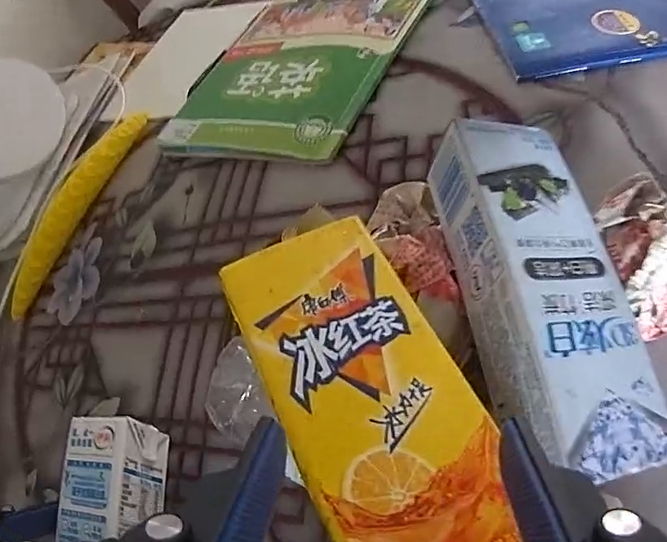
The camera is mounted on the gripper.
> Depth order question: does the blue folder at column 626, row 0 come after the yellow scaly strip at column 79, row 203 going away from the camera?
no
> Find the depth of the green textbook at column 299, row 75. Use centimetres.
I'd estimate 38.5 centimetres.
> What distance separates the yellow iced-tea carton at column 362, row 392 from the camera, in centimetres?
About 14.6 centimetres from the camera.
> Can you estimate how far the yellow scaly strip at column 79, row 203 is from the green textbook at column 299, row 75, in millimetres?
About 226 millimetres apart.
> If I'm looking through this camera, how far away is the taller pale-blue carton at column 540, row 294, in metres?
Around 0.157 metres.
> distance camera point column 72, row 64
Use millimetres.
Estimated at 698 millimetres.
